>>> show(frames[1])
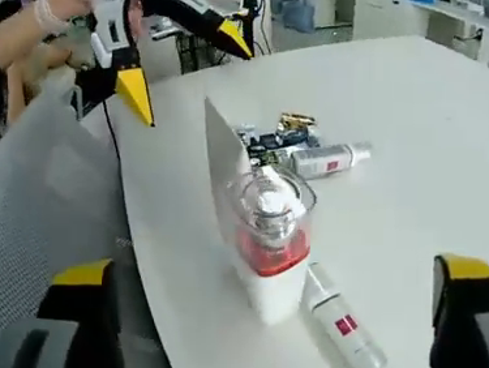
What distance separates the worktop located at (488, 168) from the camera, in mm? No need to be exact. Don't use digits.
three hundred twenty-one millimetres

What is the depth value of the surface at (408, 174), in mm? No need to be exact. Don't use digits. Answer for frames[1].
three hundred forty-three millimetres

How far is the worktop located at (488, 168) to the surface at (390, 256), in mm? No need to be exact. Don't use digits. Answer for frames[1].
two hundred sixty-six millimetres

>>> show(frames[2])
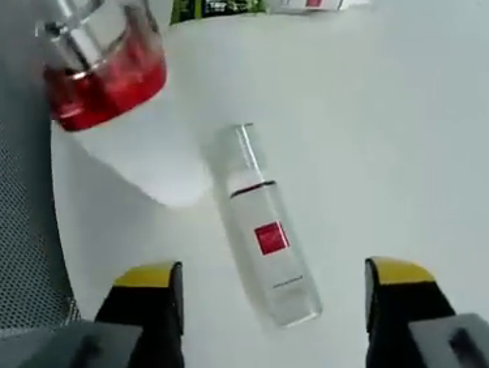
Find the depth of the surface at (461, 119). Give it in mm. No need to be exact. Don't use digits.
one hundred eighty-six millimetres

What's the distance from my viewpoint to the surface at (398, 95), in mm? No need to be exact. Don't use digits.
one hundred ninety-five millimetres

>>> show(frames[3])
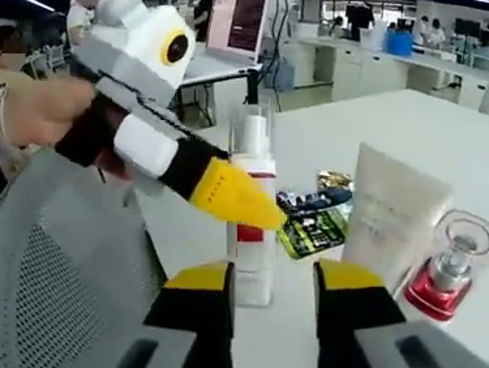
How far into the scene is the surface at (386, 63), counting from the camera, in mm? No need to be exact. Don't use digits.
two thousand two hundred fifty-seven millimetres

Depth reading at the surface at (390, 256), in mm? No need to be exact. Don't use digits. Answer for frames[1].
two hundred sixty-four millimetres

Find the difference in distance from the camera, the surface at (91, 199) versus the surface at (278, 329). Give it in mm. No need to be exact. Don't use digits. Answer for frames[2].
twenty-eight millimetres

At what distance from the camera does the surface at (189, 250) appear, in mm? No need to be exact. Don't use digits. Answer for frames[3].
three hundred thirty millimetres

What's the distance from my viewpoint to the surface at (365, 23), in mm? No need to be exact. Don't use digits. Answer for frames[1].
two thousand three hundred seventy-four millimetres

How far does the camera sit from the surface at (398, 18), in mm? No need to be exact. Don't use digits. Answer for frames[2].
two hundred twenty-one millimetres

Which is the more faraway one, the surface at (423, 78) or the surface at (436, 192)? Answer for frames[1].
the surface at (423, 78)

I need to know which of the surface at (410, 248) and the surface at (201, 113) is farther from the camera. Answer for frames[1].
the surface at (201, 113)

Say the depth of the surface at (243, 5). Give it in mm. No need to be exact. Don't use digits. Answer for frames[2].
two hundred twenty-five millimetres

